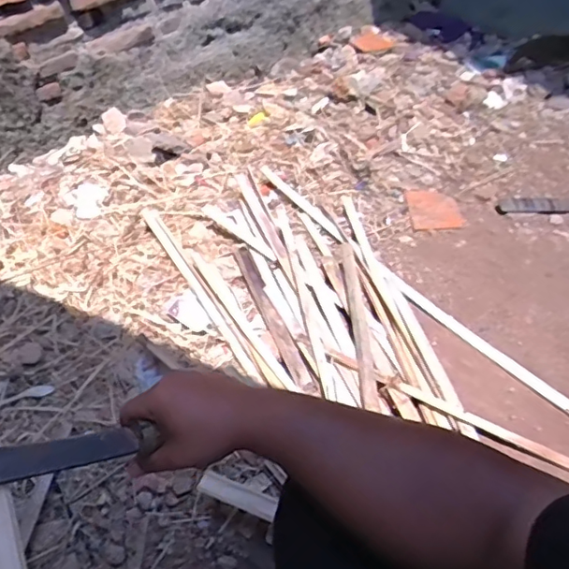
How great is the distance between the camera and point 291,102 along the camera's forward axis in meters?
1.75

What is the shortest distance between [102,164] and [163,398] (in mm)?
1161

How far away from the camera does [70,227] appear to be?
1362mm

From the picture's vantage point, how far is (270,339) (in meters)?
1.09

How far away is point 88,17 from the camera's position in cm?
154.4

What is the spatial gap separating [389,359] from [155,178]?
0.79 metres

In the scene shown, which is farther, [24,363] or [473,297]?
[473,297]

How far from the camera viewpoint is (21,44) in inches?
57.06

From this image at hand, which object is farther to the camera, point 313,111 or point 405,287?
point 313,111

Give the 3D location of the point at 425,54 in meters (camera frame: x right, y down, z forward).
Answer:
(0.515, -0.840, 2.031)

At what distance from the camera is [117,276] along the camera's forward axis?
1.24 meters

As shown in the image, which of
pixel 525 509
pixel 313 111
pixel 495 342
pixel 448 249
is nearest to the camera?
pixel 525 509

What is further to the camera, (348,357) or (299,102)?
(299,102)

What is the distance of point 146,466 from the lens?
0.50 metres

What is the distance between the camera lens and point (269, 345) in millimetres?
1074

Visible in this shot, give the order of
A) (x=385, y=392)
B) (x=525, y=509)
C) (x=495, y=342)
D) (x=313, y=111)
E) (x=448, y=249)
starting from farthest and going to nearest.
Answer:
(x=313, y=111) > (x=448, y=249) > (x=495, y=342) > (x=385, y=392) > (x=525, y=509)

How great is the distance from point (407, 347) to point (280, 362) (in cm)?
26.1

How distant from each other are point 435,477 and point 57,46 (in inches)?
60.06

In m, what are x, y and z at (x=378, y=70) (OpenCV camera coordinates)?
(0.326, -0.740, 1.922)

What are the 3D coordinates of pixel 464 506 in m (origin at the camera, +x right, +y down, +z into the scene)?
(0.137, 0.169, 0.421)

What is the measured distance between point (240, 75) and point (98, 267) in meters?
0.98

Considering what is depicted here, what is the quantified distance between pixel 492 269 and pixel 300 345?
50.6 centimetres

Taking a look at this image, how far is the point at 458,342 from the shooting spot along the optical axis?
113.9 cm
